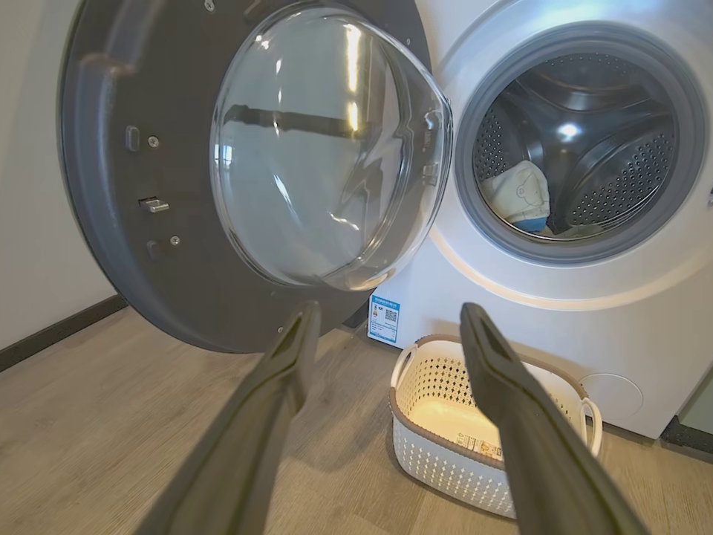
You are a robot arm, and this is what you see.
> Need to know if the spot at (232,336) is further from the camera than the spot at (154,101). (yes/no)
yes
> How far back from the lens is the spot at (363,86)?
15.4 inches
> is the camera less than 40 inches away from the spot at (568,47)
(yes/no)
yes
